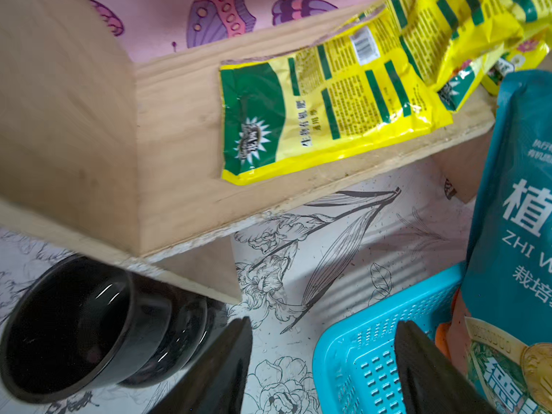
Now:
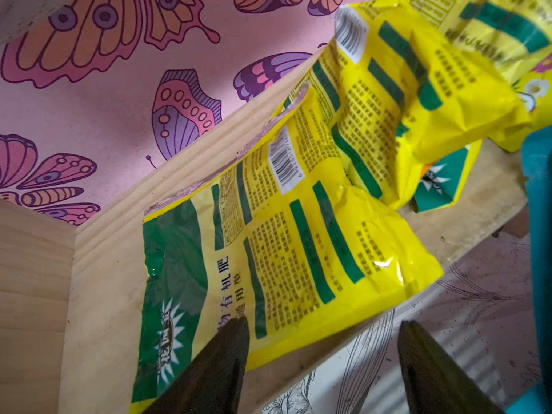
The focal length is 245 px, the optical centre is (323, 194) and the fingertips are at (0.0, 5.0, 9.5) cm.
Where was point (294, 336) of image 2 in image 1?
[359, 141]
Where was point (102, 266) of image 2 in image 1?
[169, 96]
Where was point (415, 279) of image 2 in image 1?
[438, 121]
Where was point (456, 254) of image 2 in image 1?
[451, 138]
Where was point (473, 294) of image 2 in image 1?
[424, 232]
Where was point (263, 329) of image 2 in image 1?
[337, 135]
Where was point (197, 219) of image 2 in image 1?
[277, 76]
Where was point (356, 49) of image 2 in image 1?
out of view
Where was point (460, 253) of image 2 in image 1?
[453, 138]
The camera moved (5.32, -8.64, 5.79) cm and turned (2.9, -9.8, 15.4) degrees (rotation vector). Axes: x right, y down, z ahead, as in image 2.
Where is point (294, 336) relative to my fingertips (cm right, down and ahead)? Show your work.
Match in image 1: (359, 141)
Lens distortion: small
Corrected for the turn = (359, 141) rotated by (-2.9, 9.8, -15.4) degrees = (388, 139)
Parallax in y = 139 - 336 = -197 px
Pixels from centre = 139 - 194 = -55 px
Depth = (focal length * move down - pixels from centre * move ahead) / parallax = (245 * (-8.64) - (-55) * 5.79) / (-197) = (-2116.8 - (-318.45)) / (-197) = -1798.35 / (-197) = 9.1 cm
Right of the camera: about -1.1 cm
Down from the camera: about 5.0 cm
Offset = (right, down, depth) - fingertips = (-1.1, 5.0, 9.1) - (0.0, 5.0, 9.5) = (-1.1, 0.0, -0.4) cm
If I closed now, would that point be between the fingertips? yes
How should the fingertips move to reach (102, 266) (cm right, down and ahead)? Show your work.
Match in image 1: (169, 96)
Lens distortion: small, but non-square pixels can throw off triangulation
Depth: about 18.3 cm
Right of the camera: about -16.5 cm
Down from the camera: about 5.1 cm
Offset = (right, down, depth) - fingertips = (-16.5, 5.1, 18.3) - (0.0, 5.0, 9.5) = (-16.5, 0.1, 8.8) cm
If I closed now, would that point be between the fingertips? no
